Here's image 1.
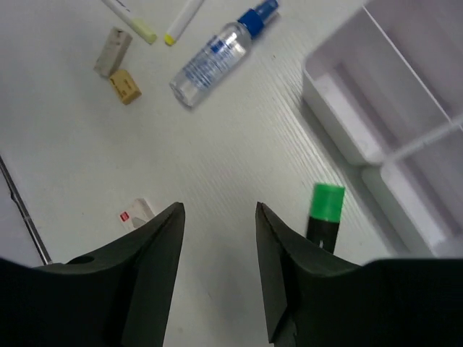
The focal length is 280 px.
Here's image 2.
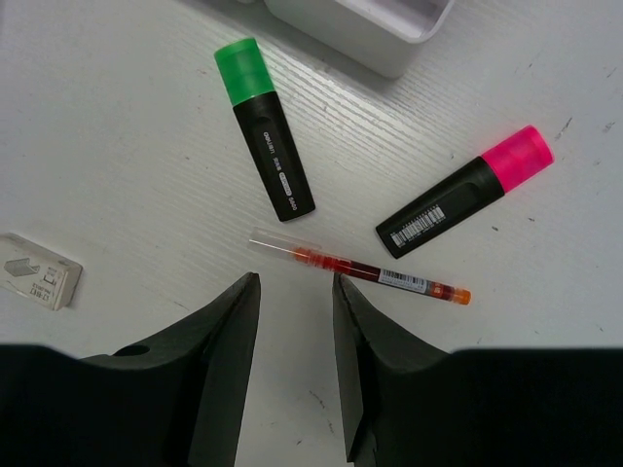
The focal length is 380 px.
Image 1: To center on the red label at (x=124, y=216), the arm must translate left.
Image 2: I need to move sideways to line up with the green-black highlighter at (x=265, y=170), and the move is 2.2 cm to the left.
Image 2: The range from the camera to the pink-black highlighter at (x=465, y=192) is 21.8 cm.
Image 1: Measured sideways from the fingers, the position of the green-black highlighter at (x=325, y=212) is 9.1 cm to the right.
